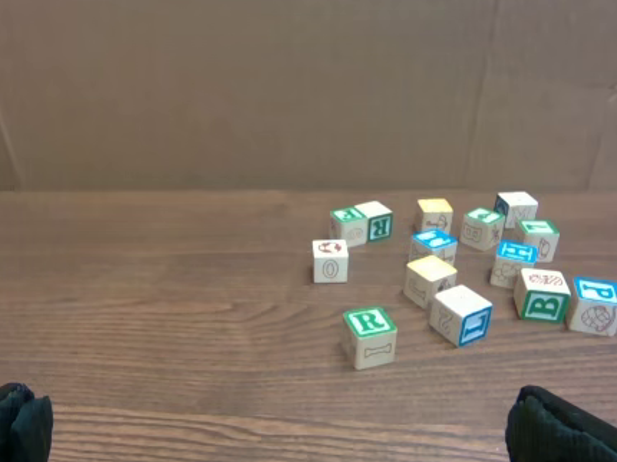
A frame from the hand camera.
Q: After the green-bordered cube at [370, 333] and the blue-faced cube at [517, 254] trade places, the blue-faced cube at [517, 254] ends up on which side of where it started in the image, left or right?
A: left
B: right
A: A
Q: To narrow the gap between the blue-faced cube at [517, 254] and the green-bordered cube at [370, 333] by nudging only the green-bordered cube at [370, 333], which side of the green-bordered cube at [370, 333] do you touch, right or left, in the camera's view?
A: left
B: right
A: A
